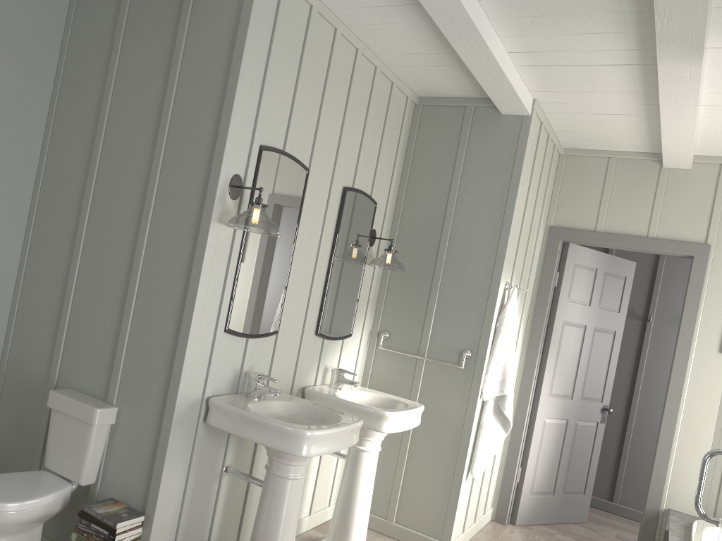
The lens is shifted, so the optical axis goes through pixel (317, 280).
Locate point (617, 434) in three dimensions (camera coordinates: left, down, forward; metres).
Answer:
(-2.59, 1.34, 5.39)

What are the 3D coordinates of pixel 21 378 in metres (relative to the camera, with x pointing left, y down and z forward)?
(1.45, 0.48, 3.05)

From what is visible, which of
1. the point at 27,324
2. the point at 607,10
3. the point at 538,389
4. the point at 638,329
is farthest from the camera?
the point at 638,329

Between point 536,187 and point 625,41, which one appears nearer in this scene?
point 625,41

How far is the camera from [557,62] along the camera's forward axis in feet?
10.2

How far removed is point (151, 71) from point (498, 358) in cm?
249

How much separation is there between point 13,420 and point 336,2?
254cm

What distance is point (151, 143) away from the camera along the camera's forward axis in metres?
2.76

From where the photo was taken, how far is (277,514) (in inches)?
105

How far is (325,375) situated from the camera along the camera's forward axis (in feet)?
11.9

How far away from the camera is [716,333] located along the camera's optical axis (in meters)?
4.00

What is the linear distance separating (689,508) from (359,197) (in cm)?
291

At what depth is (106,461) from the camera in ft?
8.90

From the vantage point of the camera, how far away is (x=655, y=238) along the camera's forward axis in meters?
4.22

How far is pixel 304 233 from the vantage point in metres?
3.17

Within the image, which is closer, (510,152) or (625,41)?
(625,41)

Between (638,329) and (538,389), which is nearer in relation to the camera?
(538,389)

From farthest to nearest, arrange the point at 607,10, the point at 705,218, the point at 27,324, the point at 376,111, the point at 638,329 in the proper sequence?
1. the point at 638,329
2. the point at 705,218
3. the point at 376,111
4. the point at 27,324
5. the point at 607,10

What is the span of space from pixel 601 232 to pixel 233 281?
9.59 ft

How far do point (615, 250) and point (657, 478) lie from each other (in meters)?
2.19

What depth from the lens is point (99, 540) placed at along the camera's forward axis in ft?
8.00

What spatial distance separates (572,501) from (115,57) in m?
4.44

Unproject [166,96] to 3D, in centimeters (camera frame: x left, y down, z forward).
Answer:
(66, -80, 273)
